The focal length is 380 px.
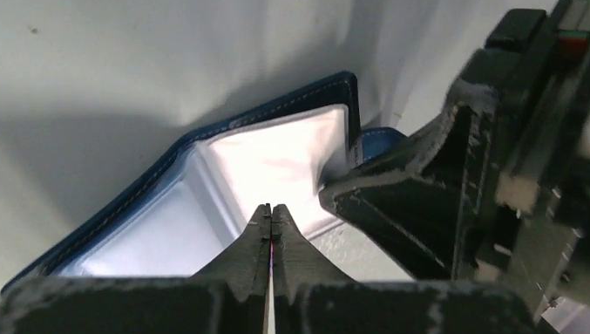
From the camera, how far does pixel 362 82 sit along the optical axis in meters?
0.175

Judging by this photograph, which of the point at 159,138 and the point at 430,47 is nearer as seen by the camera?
the point at 159,138

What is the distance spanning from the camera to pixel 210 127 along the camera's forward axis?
15.4cm

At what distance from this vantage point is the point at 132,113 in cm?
13.7

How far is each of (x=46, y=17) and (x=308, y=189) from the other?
13.5 cm

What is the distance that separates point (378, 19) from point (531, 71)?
80 millimetres

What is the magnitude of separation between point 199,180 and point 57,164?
55 mm

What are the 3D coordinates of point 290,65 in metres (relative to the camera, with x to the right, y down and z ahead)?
(-0.002, -0.041, 0.153)

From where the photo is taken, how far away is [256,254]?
0.092m

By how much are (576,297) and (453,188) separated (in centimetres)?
4.2

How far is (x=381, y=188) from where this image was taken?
0.522ft

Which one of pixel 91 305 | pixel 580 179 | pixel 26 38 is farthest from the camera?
pixel 26 38

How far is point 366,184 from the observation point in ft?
0.531

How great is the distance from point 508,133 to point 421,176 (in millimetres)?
37

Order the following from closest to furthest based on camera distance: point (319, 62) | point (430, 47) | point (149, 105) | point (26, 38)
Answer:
point (26, 38)
point (149, 105)
point (319, 62)
point (430, 47)

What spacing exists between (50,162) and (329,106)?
4.53 inches

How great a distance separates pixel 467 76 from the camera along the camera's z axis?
0.096 metres

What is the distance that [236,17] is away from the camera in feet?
0.433

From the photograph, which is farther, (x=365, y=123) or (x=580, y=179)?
(x=365, y=123)

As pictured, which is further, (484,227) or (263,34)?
(263,34)

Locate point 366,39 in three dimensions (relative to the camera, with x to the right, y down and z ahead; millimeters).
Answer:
(30, -54, 161)

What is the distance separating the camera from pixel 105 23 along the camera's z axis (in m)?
0.116

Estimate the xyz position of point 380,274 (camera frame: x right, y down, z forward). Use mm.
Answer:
(67, 84, 299)
